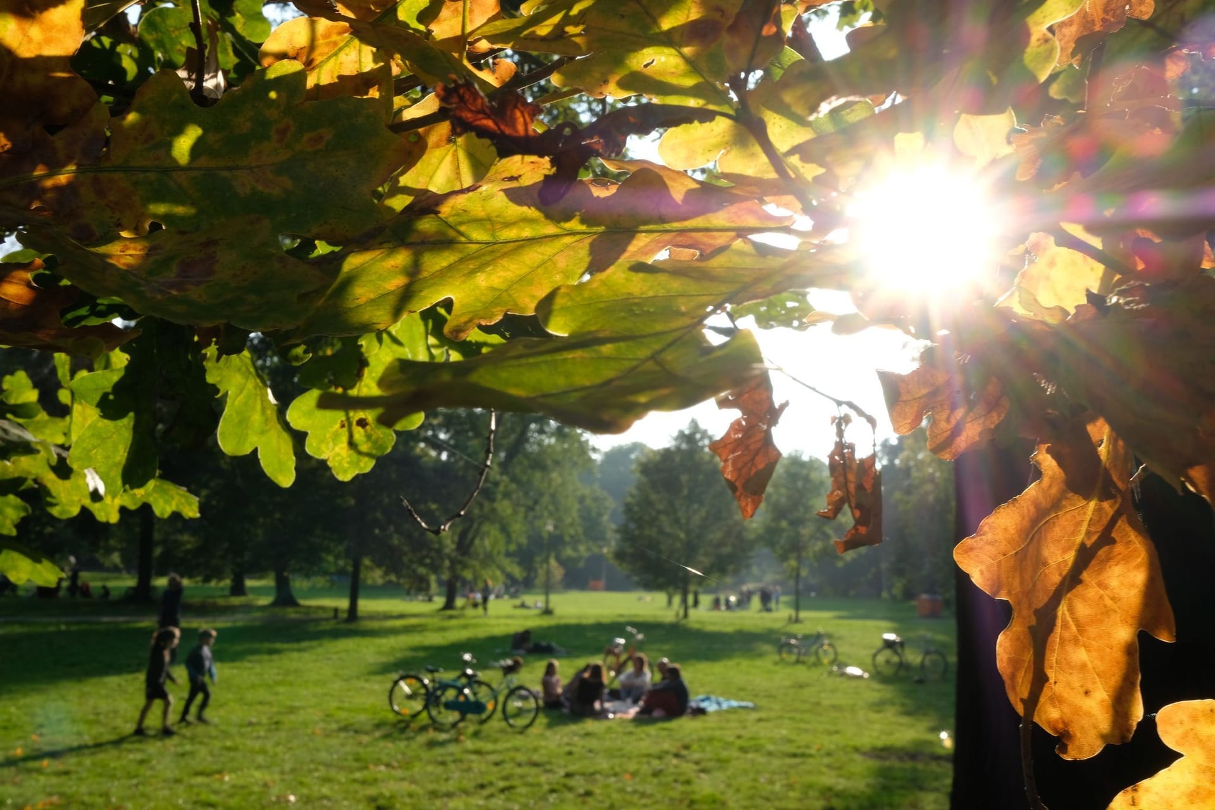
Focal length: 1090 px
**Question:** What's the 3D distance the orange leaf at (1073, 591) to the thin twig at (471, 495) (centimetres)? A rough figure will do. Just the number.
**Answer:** 22

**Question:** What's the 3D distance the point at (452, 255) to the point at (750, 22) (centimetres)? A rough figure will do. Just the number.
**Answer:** 12

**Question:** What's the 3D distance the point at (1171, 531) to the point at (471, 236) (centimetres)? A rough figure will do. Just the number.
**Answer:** 33

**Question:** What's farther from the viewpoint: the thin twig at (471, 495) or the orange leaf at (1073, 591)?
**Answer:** thin twig

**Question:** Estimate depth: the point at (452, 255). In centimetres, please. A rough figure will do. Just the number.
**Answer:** 35

